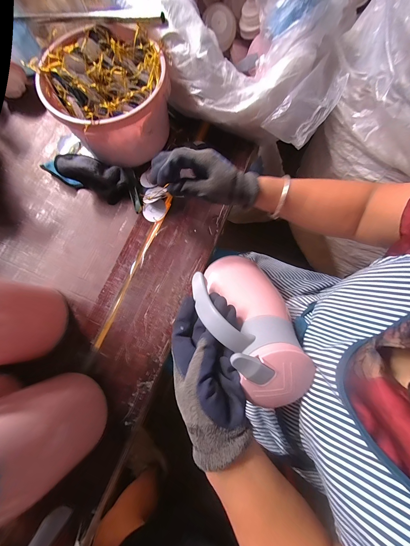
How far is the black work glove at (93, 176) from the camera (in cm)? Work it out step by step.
Endpoints: (48, 162), (129, 194)
True size ~ 18.3 cm
Size in the image = sqrt((129 - 48)**2 + (194 - 162)**2) = 87 px
Focal length ~ 220 px
Depth = focal length * true size / size in the image = 220 * 18.3 / 87 = 46.3 cm
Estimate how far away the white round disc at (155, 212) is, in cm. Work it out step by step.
Endpoints: (142, 211), (166, 211)
True size ~ 5.2 cm
Size in the image = 166 - 142 = 24 px
Depth = focal length * true size / size in the image = 220 * 5.2 / 24 = 47.7 cm
